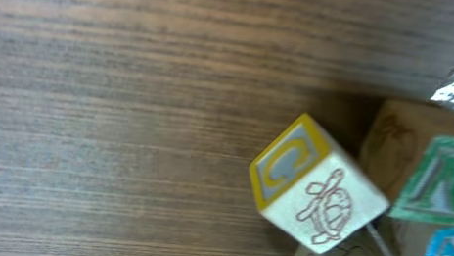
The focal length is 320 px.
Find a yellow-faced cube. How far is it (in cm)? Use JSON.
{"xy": [318, 198], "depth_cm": 9.6}
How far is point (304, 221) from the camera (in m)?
0.100
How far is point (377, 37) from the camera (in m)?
0.102
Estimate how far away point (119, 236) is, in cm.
14.2
